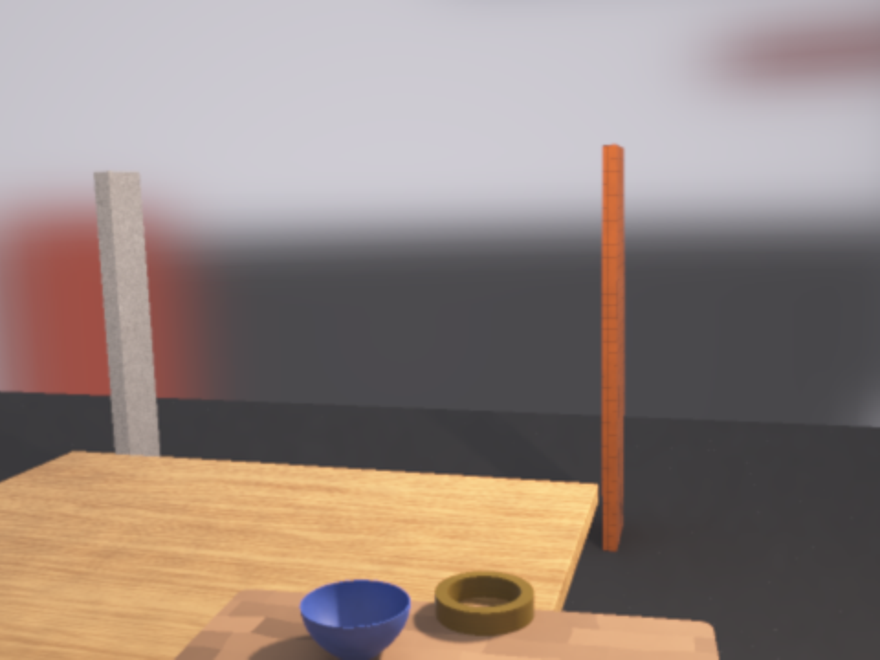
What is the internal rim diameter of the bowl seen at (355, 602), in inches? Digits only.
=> 4
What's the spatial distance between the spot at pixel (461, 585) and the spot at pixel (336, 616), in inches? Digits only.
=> 6
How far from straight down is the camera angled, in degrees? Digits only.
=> 82
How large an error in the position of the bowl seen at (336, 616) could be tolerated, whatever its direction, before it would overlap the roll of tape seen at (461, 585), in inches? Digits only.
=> 2
